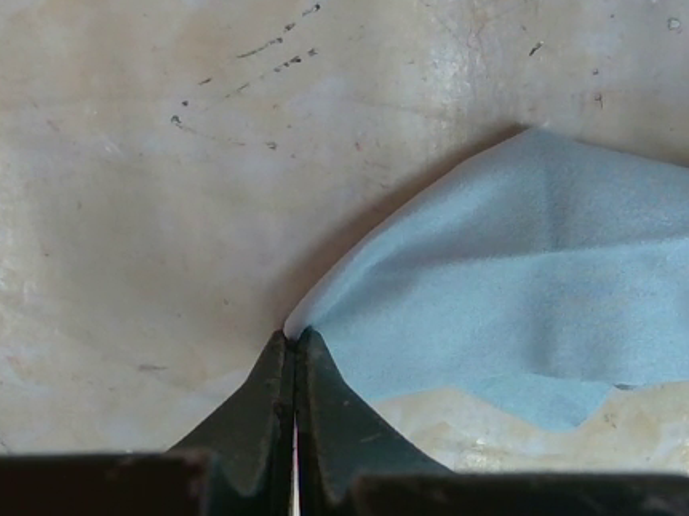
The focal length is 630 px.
Is the surface at (80, 71) nearer the camera than the surface at (211, 441), or is it the reverse?
Answer: Looks like the surface at (211, 441).
Report the point-to-point distance between the surface at (147, 146) and the surface at (218, 74). A rough figure will do.
Answer: About 21 millimetres apart.
Which is nearer to the camera, would you say: the surface at (384, 393) or the surface at (218, 74)?
Answer: The closer one is the surface at (218, 74).
distance camera the surface at (8, 441)
A rough figure will do.
Answer: 145 millimetres from the camera.
How far is the surface at (518, 226) from the surface at (8, 441)? A rough figure will do.
Answer: About 133 millimetres.
How far is it from the surface at (211, 441) over to the surface at (80, 71)? A rough figure will do.
Answer: I'd say 84 millimetres.
